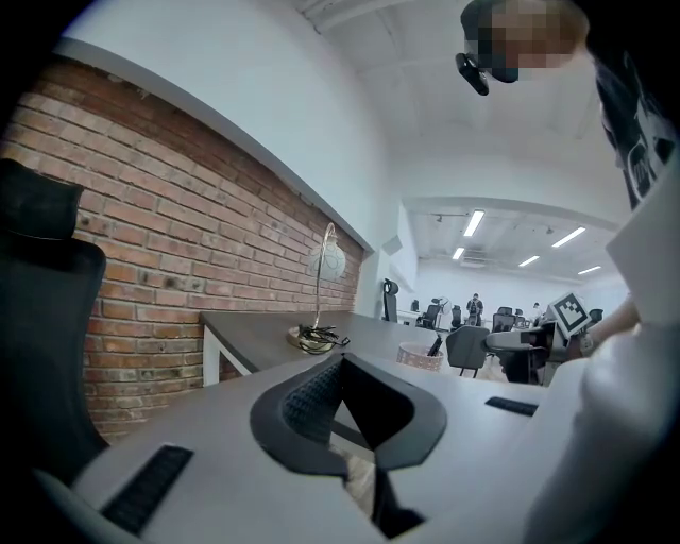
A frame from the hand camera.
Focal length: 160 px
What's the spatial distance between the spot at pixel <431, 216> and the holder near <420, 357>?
4.20 m
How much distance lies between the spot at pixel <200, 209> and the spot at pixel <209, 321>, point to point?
0.41 m
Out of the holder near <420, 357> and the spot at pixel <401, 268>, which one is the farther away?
the spot at pixel <401, 268>
